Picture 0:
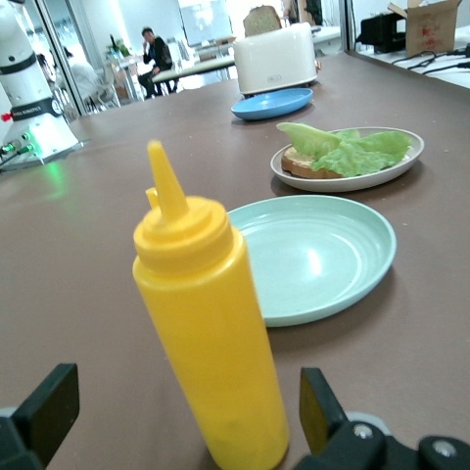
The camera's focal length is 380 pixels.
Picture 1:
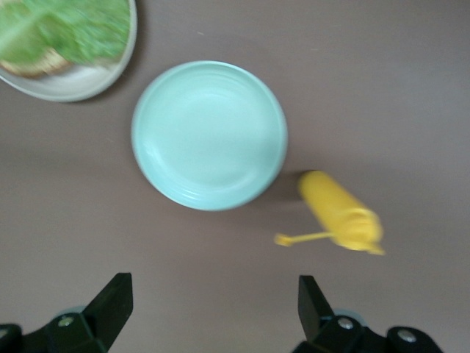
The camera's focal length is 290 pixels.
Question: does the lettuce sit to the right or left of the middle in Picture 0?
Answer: Right.

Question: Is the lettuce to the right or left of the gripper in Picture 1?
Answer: Left.

